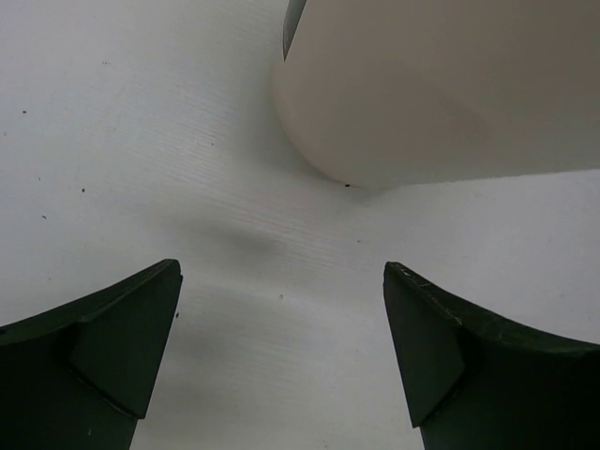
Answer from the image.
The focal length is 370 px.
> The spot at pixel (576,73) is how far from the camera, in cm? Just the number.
8.7
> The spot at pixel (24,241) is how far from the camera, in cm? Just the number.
23.4
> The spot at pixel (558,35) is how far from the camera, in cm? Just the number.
8.1
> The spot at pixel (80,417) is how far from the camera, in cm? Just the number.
8.3
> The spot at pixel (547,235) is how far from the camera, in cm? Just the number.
33.9
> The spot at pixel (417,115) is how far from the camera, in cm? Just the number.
14.0
